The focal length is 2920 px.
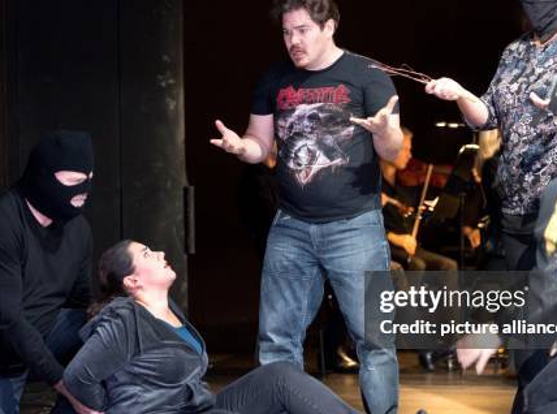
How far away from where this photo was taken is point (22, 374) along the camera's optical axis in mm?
9733

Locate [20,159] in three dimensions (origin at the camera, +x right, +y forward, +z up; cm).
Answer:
(-110, 1242, 20)

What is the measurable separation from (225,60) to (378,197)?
26.7 feet

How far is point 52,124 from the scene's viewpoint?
495 inches

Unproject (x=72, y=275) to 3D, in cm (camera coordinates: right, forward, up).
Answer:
(-69, 975, -23)

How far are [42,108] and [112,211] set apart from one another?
2.01ft

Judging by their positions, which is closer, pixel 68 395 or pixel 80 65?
pixel 68 395

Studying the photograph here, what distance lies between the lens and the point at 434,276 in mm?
15579

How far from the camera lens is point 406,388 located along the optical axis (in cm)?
1326

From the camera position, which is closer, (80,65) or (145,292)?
(145,292)

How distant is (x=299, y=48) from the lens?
9.62 meters

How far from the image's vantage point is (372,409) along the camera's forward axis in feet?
31.7

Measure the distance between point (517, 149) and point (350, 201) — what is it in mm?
733

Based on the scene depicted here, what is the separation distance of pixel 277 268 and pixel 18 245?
3.13ft

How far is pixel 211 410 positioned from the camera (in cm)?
875

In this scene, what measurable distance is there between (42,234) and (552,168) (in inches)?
66.9

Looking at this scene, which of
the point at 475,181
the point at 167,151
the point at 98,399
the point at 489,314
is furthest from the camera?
the point at 475,181

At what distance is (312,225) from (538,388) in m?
1.55

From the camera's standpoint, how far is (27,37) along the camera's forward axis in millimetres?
12445

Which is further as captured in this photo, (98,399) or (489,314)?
(489,314)

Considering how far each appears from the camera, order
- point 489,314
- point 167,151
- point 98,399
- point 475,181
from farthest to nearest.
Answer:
point 475,181 > point 167,151 > point 489,314 > point 98,399

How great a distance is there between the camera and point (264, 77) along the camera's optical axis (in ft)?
32.6

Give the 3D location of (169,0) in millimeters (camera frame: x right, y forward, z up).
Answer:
(-482, 12950, 914)
